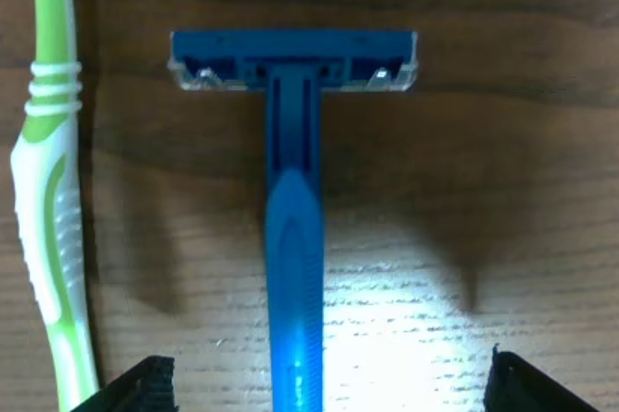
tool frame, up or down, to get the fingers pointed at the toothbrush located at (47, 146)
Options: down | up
up
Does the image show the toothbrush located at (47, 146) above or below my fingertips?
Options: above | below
above
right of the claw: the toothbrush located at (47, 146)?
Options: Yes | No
No
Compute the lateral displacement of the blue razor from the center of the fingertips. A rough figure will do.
left: 4 millimeters
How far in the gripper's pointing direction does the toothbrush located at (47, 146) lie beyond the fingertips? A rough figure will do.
11 millimeters
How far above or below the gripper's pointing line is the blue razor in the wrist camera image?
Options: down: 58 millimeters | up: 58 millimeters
up: 58 millimeters
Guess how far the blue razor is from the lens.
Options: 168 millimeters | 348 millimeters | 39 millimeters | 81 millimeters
81 millimeters
